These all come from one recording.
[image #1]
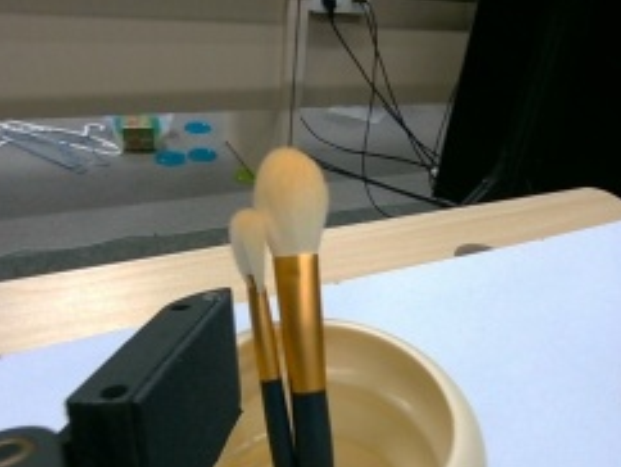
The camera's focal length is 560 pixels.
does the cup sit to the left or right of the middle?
Right
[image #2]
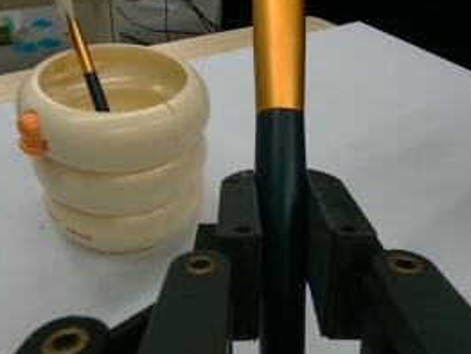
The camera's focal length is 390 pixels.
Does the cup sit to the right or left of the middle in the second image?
Left
